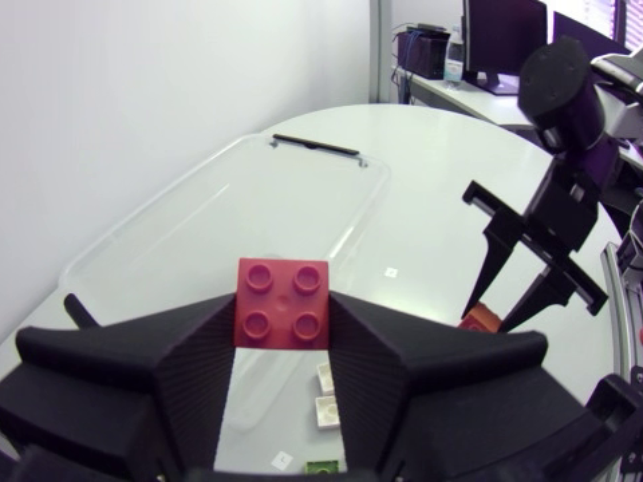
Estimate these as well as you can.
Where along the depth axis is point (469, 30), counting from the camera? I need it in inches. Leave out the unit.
35.1
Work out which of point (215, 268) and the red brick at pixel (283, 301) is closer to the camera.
red brick at pixel (283, 301)
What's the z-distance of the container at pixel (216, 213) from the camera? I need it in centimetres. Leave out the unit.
33.3
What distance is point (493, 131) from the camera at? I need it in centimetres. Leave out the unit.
79.2
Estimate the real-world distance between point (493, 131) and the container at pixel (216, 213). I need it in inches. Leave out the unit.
33.9
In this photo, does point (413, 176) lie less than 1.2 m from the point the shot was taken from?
Yes
